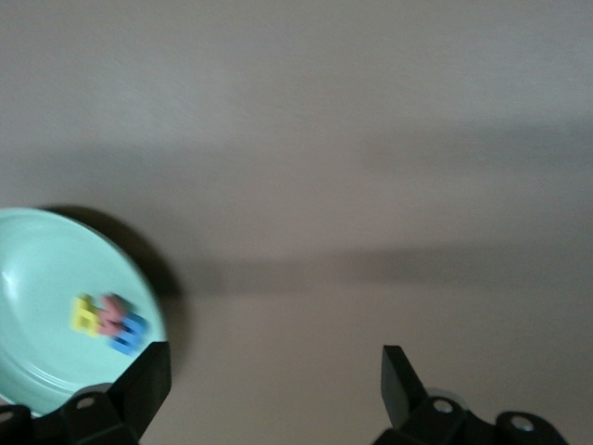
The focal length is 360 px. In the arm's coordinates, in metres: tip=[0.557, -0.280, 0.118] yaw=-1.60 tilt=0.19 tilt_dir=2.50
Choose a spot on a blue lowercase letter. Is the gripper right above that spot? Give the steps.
Blue lowercase letter: at (132, 331)
Where the gripper would land: (303, 267)
Offset right in the picture ~ -0.147 m
Offset up in the picture ~ -0.057 m
Picture right, in the arm's axes = (cos(yaw), sin(yaw)) = (cos(-1.60), sin(-1.60)) = (-0.029, -1.000)
Picture up, in the arm's axes = (-sin(yaw), cos(yaw)) = (1.000, -0.029)
Move = offset right * picture right + offset up * picture up = -0.147 * (-0.029, -1.000) + (-0.057) * (1.000, -0.029) = (-0.053, 0.149) m
Target = tip + move = (0.557, -0.280) + (-0.053, 0.149) = (0.504, -0.131) m
Distance to move = sqrt((-0.053)**2 + 0.149**2) = 0.158 m
Lined up (within 0.02 m)? 0.158 >= 0.02, so no
